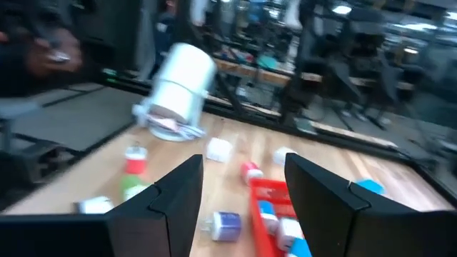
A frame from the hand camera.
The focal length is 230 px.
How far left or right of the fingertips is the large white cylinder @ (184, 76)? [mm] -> 99 millimetres to the left.
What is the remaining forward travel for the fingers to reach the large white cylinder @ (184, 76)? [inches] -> Roughly 15.2 inches.
